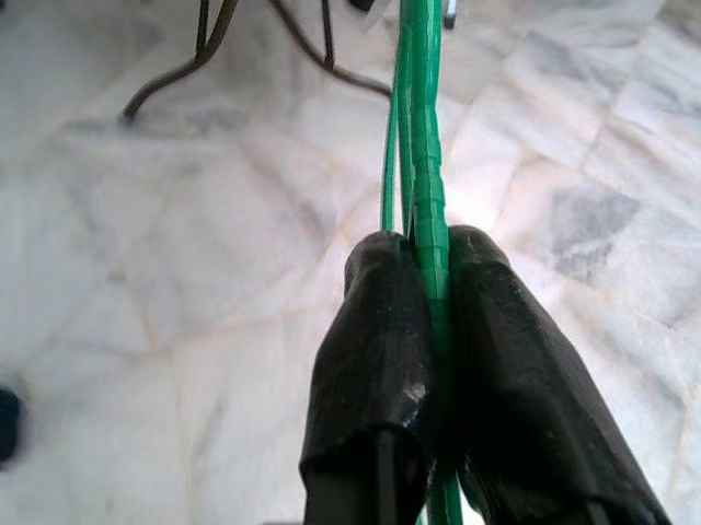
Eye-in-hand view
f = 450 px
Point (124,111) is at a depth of 0.944 m.
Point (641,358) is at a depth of 0.766 m.
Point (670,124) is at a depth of 1.007 m.
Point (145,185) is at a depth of 0.867 m.
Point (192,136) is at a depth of 0.924 m.
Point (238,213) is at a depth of 0.847 m.
